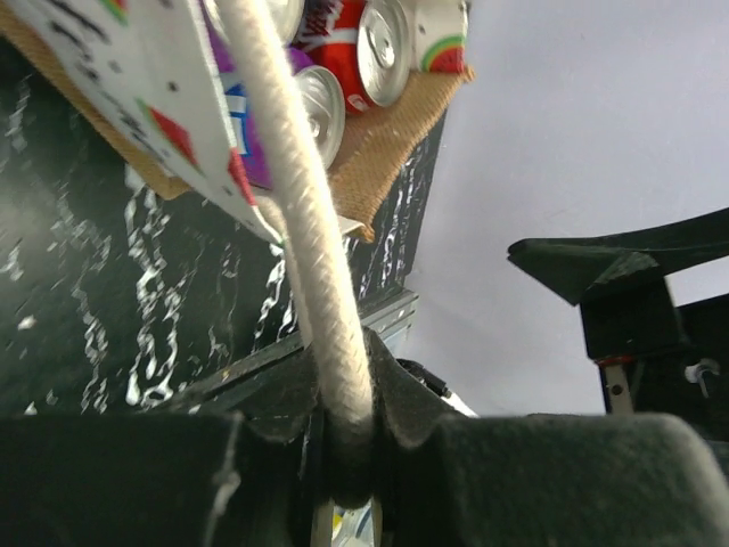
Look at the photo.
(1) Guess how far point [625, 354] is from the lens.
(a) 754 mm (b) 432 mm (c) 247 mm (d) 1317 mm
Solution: c
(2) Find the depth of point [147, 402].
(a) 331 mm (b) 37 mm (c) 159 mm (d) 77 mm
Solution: a
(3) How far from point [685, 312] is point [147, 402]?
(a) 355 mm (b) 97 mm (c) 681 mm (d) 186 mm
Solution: a
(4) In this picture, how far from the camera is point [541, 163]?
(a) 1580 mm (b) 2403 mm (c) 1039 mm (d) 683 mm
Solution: d
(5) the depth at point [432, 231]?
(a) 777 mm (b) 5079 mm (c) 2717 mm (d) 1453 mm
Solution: a
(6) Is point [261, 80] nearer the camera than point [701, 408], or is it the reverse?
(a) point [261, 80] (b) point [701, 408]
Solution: a
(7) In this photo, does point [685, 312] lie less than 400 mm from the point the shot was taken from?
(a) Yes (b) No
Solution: a
